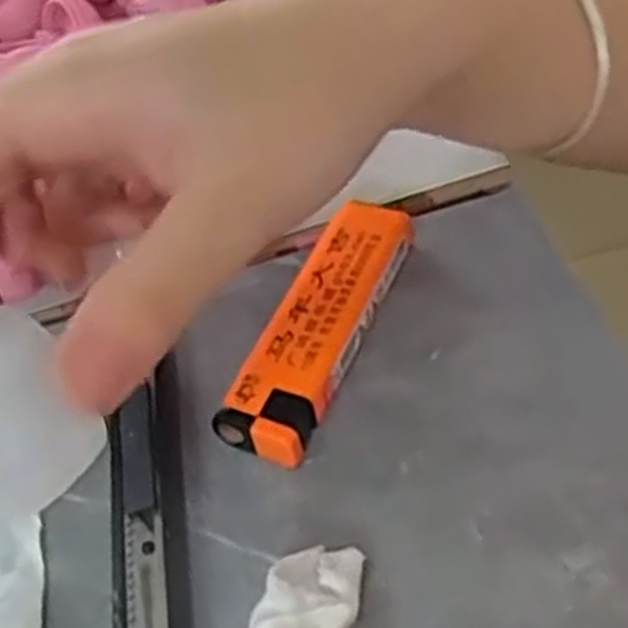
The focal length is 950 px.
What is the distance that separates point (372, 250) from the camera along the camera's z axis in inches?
10.28

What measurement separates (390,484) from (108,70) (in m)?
0.114

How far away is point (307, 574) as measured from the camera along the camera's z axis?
0.207 meters

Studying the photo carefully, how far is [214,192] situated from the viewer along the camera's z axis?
20.1cm

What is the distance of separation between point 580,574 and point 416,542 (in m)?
0.035

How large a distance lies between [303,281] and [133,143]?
73mm

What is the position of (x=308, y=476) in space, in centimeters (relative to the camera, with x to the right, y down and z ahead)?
(-0.1, 3.9, 23.3)

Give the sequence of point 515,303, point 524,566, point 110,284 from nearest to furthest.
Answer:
point 110,284, point 524,566, point 515,303

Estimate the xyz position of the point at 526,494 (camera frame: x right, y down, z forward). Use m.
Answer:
(0.048, 0.041, 0.223)

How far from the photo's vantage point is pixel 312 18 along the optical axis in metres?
0.215

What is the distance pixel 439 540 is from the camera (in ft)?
0.718

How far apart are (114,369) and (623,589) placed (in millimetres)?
115

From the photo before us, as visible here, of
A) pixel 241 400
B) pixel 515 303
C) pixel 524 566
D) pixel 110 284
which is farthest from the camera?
pixel 515 303

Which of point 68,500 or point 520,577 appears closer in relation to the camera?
point 520,577

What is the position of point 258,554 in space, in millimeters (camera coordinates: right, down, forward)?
(-13, 55, 223)

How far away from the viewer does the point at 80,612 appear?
21.9 cm

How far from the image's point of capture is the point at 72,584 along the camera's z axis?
223mm

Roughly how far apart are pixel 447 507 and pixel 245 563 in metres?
0.048

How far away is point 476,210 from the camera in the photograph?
28.4 cm

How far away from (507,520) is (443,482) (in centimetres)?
1.7

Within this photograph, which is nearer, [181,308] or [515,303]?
[181,308]

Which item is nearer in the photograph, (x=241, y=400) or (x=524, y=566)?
(x=524, y=566)

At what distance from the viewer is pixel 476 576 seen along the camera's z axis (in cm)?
21.3
